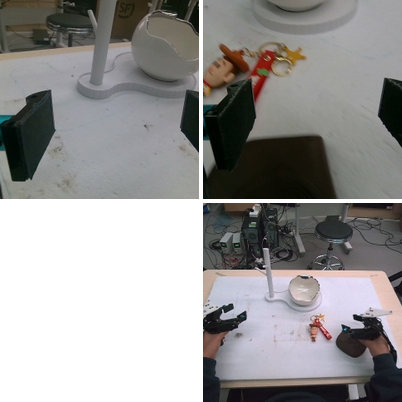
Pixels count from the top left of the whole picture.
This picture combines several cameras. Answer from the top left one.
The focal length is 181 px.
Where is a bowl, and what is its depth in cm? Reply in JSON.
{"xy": [170, 46], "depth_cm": 26.6}
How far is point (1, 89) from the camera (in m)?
0.256
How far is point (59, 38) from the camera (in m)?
1.996
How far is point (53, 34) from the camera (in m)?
2.172
